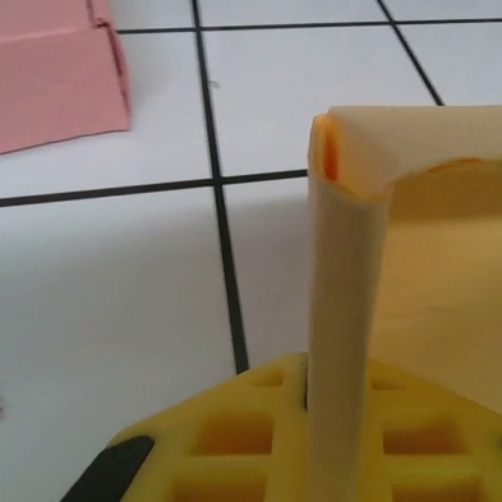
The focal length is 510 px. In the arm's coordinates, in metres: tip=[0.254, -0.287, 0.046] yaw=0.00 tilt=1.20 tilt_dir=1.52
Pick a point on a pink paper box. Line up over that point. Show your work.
Pink paper box: pixel (22, 68)
Where the gripper would land: (306, 449)
Gap right in the image ≈ -0.097 m
Gap up in the image ≈ 0.100 m
Image right, in the arm's axes = (cos(yaw), sin(yaw)) = (cos(0.00), sin(0.00)) = (1.000, 0.000)
Image up, in the arm's axes = (-sin(yaw), cos(yaw)) = (0.000, 1.000)
Move = gap right * image right + gap up * image up = -0.097 * (1.000, 0.000) + 0.100 * (0.000, 1.000) = (-0.097, 0.100) m
Goal = tip + move = (0.254, -0.287) + (-0.097, 0.100) = (0.157, -0.187) m
Length of the move = sqrt((-0.097)^2 + 0.100^2) = 0.139 m
Already lined up (within 0.02 m)? 0.139 >= 0.02, so no
